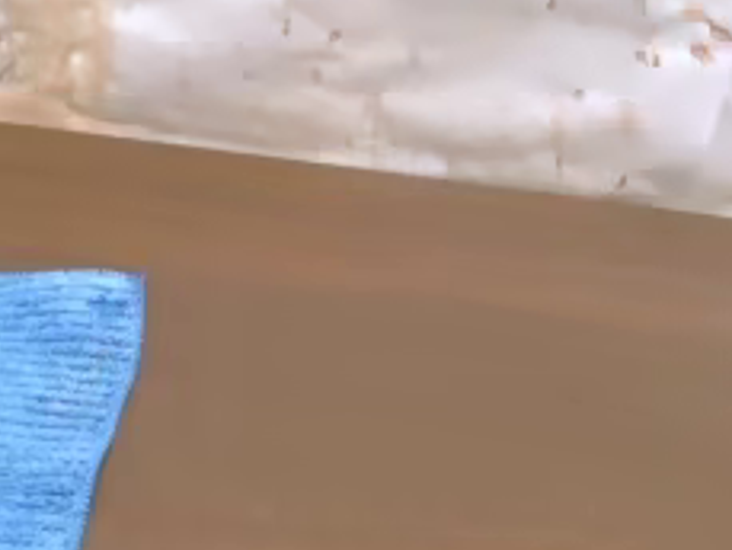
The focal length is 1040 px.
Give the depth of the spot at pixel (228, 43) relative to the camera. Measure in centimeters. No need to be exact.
Depth: 60 cm.
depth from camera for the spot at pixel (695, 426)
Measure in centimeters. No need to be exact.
Estimated at 46 cm.
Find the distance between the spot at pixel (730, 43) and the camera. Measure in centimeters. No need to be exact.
62 cm from the camera.
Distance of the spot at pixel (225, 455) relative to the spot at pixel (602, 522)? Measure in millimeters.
approx 139 mm
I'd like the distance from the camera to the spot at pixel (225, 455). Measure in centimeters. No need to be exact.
Roughly 38 cm.
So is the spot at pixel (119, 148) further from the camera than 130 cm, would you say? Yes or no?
No.
